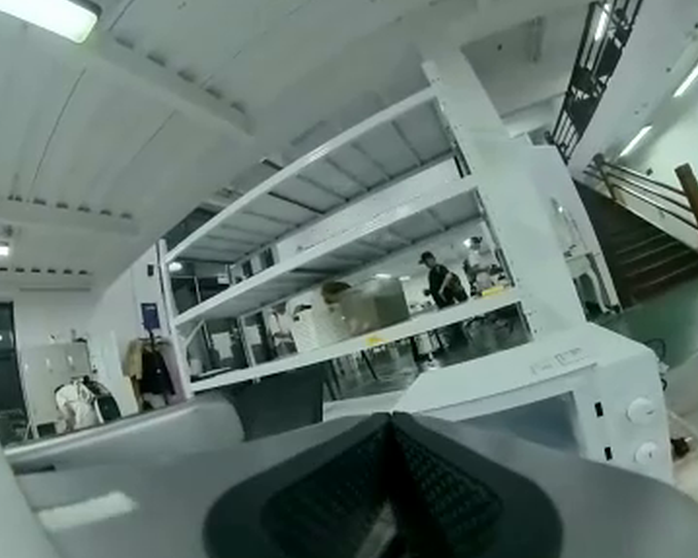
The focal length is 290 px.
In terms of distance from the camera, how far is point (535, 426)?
53.8 cm

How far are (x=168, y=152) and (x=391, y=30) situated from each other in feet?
6.650

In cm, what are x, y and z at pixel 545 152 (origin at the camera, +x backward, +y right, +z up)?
(-283.5, 228.8, 152.6)

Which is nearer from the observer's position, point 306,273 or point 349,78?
point 306,273

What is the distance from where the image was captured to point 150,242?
10.642 ft

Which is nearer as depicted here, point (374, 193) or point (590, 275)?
point (374, 193)

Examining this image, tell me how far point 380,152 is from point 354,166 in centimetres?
15.3

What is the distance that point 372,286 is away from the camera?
1394mm

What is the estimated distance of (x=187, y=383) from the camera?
1766 mm

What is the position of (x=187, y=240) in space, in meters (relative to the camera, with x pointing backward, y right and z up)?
(-1.769, -1.013, 0.236)

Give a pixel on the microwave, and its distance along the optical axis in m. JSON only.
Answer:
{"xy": [572, 383], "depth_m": 0.341}

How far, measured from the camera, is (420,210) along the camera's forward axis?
1.033 m

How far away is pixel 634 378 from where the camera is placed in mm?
273

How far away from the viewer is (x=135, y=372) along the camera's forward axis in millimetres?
3864

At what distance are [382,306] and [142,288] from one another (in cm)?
497.2

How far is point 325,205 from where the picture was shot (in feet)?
6.037

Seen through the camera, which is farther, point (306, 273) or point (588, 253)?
point (588, 253)

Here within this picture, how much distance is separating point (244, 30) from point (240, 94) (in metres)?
0.532
